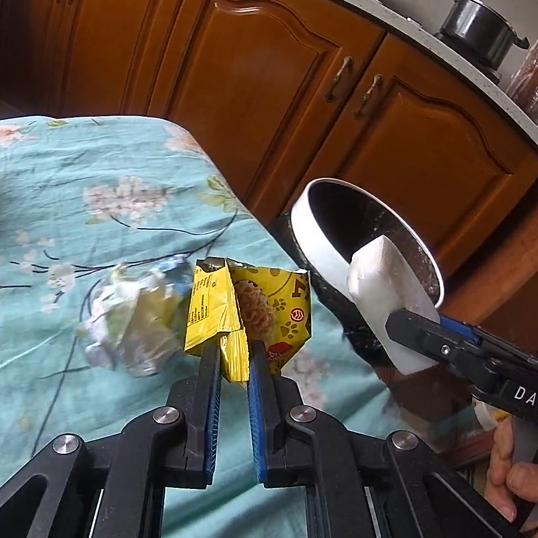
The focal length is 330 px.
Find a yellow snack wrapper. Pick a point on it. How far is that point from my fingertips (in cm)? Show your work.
Where the fingertips would meet: at (233, 353), depth ≈ 13.1 cm
Yellow snack wrapper: at (268, 305), depth ≈ 13.7 cm
Ahead = object depth − fingertip depth = 13.7 − 13.1 = 0.6 cm
Right of the fingertips ≈ 1.4 cm
Down from the fingertips ≈ -1.9 cm
Total distance = √(ahead² + right² + down²) = √(0.6² + 1.4² + (-1.9)²) = 2.4 cm
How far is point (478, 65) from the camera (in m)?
0.554
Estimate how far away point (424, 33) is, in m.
0.428
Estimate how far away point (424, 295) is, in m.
0.195
